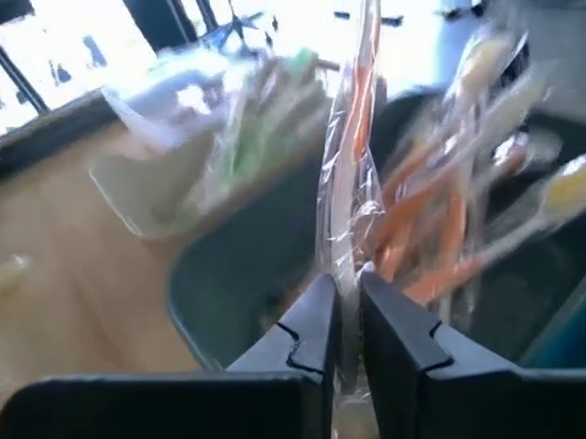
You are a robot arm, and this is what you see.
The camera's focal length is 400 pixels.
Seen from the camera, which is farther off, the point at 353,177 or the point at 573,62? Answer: The point at 573,62 is further away.
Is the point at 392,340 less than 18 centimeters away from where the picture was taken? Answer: Yes.
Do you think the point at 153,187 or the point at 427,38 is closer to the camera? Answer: The point at 153,187 is in front.
